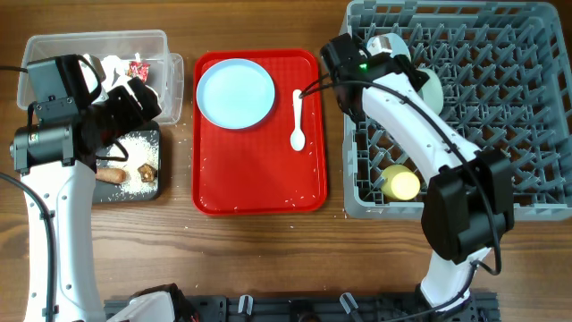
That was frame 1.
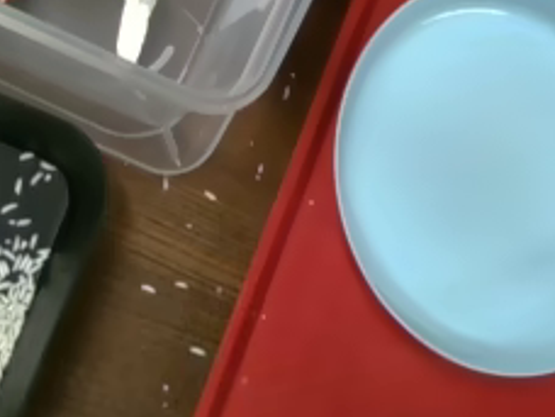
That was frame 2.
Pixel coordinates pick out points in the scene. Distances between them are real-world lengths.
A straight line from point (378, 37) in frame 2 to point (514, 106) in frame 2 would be 3.2 in long.
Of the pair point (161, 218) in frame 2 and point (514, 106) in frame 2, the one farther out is point (514, 106) in frame 2.
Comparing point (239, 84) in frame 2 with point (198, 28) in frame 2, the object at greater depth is point (198, 28) in frame 2.
